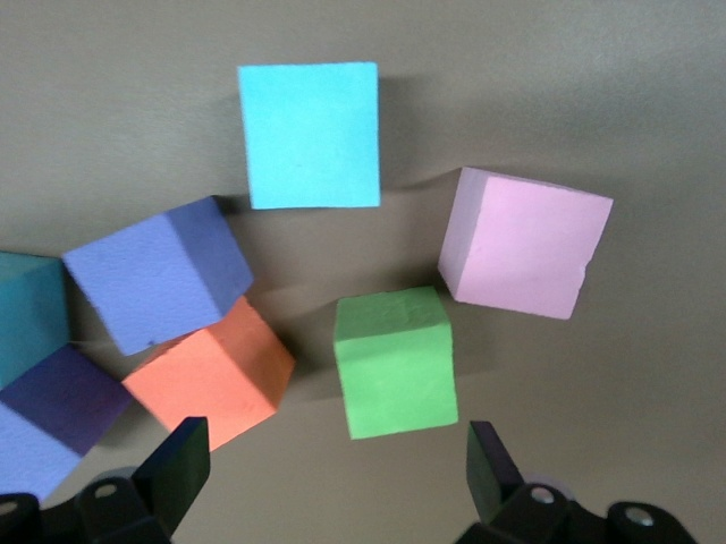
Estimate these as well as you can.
The estimated width of the orange block located at (225,373) is 8.0 cm.
A grasp on the green block located at (394,348) requires a jaw opening of about 5.9 cm.
